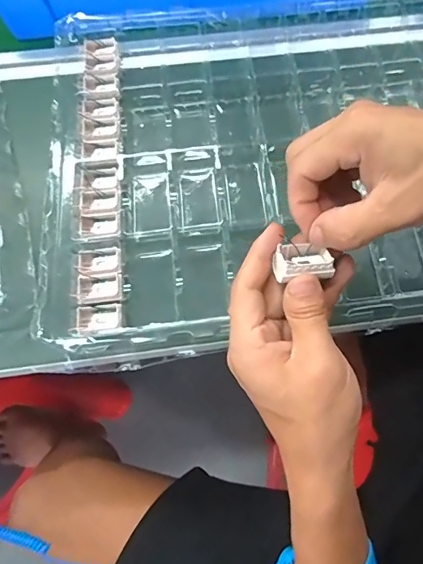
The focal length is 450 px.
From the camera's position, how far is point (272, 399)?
256 mm

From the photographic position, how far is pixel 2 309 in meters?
0.362

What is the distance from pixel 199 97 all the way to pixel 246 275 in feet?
0.845

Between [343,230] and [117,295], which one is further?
[117,295]

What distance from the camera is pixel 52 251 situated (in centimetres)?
39.3

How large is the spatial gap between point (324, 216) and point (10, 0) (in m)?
0.433

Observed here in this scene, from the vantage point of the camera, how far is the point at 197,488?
1.610 feet

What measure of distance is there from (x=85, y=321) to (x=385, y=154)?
256 millimetres

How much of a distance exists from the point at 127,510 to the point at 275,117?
0.412 m

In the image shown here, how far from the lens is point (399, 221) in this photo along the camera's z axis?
0.234m

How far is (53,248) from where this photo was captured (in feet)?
1.291

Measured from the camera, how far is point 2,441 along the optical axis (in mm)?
914

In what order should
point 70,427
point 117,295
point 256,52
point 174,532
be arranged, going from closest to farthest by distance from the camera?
point 117,295 < point 174,532 < point 256,52 < point 70,427

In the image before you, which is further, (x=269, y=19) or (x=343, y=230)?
(x=269, y=19)

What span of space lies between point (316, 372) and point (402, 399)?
31.0cm

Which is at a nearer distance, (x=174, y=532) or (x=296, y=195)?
(x=296, y=195)

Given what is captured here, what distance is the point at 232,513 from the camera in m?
0.473

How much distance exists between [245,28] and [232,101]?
0.308ft

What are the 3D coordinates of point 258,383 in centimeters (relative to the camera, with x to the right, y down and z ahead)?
(2.8, 5.6, 25.8)

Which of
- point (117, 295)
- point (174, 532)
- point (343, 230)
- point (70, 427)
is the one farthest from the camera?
point (70, 427)

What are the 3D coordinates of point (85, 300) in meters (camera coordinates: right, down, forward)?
(-0.096, 0.013, 0.371)

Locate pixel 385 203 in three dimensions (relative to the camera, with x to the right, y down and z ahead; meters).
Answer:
(0.094, -0.043, 0.234)

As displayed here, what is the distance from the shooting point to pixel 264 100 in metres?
0.447
